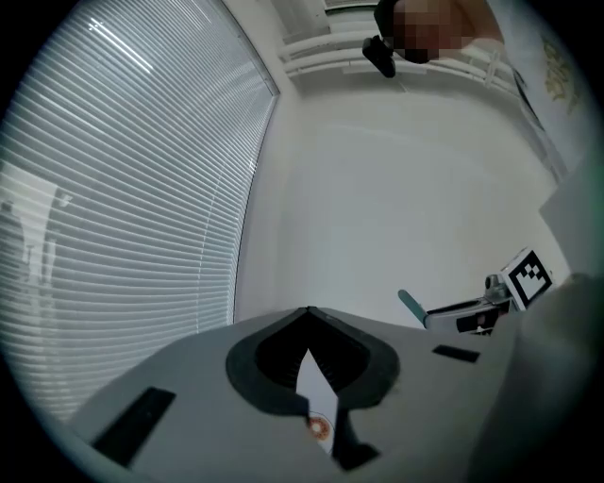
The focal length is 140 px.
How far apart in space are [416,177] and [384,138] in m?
0.35

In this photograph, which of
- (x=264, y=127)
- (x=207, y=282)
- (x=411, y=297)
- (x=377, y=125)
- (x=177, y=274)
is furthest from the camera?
(x=377, y=125)

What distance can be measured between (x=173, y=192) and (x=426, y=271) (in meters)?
1.04

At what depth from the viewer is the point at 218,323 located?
1.544 ft

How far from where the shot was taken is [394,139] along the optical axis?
712 millimetres

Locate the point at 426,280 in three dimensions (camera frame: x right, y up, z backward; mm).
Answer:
(591, -193, -544)

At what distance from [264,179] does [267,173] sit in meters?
0.05

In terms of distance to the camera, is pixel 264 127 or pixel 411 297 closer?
pixel 411 297

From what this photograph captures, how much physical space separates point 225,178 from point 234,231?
22.1 cm

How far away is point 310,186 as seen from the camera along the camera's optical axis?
0.84 m

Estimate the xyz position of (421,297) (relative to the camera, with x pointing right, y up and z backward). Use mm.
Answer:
(565, -273, -536)

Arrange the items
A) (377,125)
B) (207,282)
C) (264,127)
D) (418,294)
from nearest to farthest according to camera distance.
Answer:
(207,282) → (418,294) → (264,127) → (377,125)

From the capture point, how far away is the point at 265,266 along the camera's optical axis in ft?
2.39

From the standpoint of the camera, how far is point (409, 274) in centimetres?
57.8

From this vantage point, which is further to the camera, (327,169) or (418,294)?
(327,169)

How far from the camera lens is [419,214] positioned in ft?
1.99

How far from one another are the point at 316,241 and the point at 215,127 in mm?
699

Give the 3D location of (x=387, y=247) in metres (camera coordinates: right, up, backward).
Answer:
(0.414, -0.035, -0.637)

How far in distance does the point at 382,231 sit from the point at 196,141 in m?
0.87

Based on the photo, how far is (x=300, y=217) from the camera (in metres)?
0.82

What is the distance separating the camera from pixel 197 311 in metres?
0.40

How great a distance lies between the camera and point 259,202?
667mm

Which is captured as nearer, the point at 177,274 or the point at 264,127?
the point at 177,274
